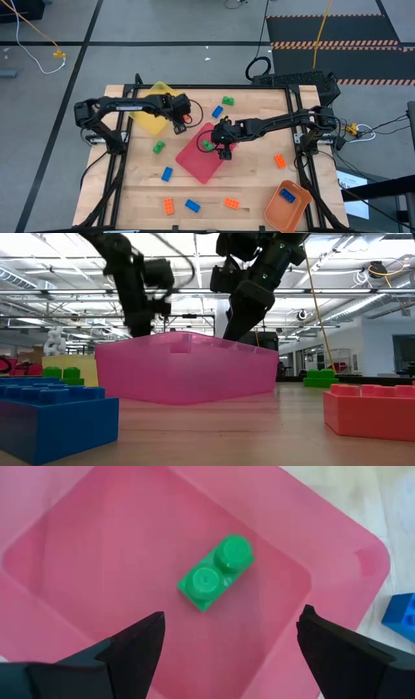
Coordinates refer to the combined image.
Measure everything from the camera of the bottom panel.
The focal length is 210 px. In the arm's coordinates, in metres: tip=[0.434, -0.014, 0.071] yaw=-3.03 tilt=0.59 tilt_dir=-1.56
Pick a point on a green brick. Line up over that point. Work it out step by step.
Green brick: pixel (216, 573)
Where the gripper would land: (215, 624)
Gap right in the image ~ -0.002 m
Gap up in the image ~ 0.034 m
Image right, in the arm's axes = (cos(yaw), sin(yaw)) = (cos(-3.03), sin(-3.03)) = (-0.994, -0.111)
Image up, in the arm's axes = (-sin(yaw), cos(yaw)) = (0.111, -0.994)
Move = gap right * image right + gap up * image up = -0.002 * (-0.994, -0.111) + 0.034 * (0.111, -0.994) = (0.006, -0.034) m
Goal = tip + move = (0.434, -0.014) + (0.006, -0.034) = (0.440, -0.048) m
Distance to move = sqrt(0.006**2 + (-0.034)**2) = 0.035 m
Lined up already (within 0.02 m)? 0.035 >= 0.02, so no
